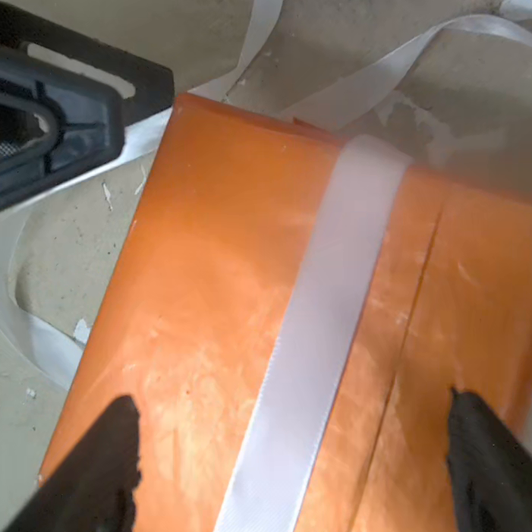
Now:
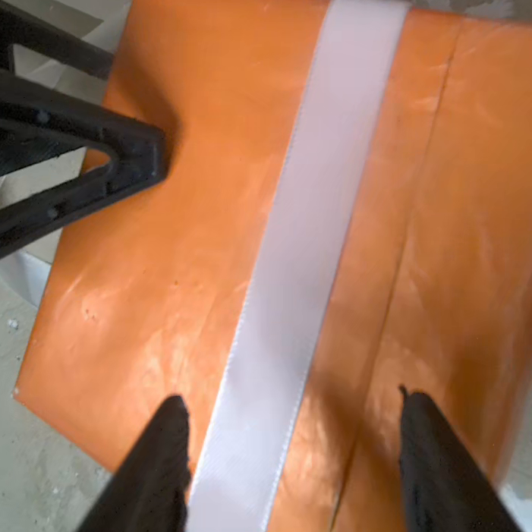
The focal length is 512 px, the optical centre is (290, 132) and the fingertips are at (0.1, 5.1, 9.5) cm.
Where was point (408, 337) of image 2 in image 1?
[393, 470]
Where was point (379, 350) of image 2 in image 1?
[367, 479]
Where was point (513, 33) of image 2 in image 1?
[491, 203]
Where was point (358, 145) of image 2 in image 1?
[358, 285]
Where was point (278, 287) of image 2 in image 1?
[282, 409]
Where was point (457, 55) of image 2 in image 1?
[443, 216]
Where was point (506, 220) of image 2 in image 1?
[480, 373]
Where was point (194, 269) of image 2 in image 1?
[205, 382]
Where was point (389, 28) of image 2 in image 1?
[389, 183]
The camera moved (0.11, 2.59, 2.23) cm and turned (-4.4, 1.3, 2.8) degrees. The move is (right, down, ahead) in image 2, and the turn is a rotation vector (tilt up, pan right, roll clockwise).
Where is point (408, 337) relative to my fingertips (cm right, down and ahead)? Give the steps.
Same point in image 1: (393, 470)
Lens distortion: small, but non-square pixels can throw off triangulation
Depth ≈ 11.4 cm
Right of the camera ≈ 2.6 cm
Down from the camera ≈ 4.3 cm
Offset = (right, down, depth) - fingertips = (2.6, 4.3, 11.4) - (0.1, 5.1, 9.5) = (2.5, -0.8, 1.9) cm
Between the fingers? no
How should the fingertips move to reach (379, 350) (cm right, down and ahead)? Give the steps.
Same point in image 1: (367, 479)
Lens distortion: small, but non-square pixels can throw off triangulation
Depth ≈ 11.6 cm
Right of the camera ≈ 2.0 cm
Down from the camera ≈ 4.6 cm
Offset = (right, down, depth) - fingertips = (2.0, 4.6, 11.6) - (0.1, 5.1, 9.5) = (1.9, -0.5, 2.1) cm
Between the fingers? no
